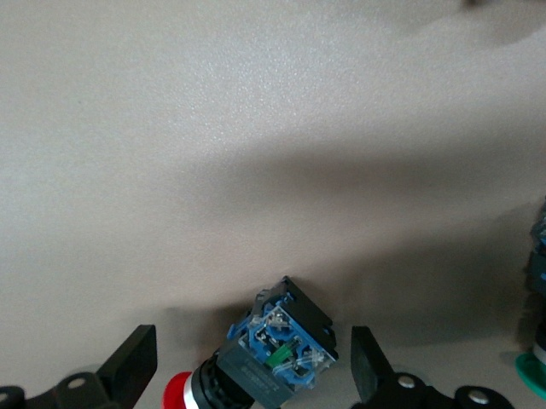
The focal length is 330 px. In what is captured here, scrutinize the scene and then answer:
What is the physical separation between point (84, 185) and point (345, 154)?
0.394 feet

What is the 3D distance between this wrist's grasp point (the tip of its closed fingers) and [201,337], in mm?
29

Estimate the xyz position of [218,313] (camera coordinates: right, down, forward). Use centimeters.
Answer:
(-2.8, 5.3, 16.5)

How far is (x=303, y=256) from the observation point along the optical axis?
151mm

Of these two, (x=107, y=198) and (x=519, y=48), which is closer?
(x=519, y=48)

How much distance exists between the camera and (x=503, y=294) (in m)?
0.15

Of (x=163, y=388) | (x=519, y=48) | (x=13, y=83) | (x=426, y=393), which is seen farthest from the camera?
(x=163, y=388)

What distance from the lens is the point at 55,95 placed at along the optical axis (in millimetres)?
144

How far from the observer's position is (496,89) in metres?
0.13

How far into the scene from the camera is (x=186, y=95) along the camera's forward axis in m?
0.14

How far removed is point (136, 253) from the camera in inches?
6.28

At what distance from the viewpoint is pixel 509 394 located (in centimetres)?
16.0

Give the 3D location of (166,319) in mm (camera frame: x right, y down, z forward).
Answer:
(-55, 57, 168)

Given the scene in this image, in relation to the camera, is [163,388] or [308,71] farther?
[163,388]

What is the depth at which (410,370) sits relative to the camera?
0.16 metres

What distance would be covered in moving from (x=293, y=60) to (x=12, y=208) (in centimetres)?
15.1

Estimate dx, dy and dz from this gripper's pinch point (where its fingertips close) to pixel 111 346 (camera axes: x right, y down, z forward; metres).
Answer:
(-0.078, 0.012, 0.012)

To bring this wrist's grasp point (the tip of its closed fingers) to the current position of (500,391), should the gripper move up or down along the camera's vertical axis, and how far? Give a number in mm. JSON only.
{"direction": "down", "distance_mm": 27}

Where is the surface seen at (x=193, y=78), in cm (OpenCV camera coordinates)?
(-3.4, -5.4, 13.6)

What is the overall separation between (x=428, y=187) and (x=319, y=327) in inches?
3.03

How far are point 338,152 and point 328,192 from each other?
1.8 cm

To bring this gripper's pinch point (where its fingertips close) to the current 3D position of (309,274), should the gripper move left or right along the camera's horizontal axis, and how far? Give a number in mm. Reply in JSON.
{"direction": "right", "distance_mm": 26}

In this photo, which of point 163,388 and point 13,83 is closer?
point 13,83

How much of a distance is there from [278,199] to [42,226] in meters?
0.12

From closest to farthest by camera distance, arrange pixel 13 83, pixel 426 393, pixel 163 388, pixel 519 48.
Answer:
pixel 426 393, pixel 519 48, pixel 13 83, pixel 163 388

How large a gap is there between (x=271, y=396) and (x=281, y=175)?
0.10 metres

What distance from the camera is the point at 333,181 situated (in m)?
0.14
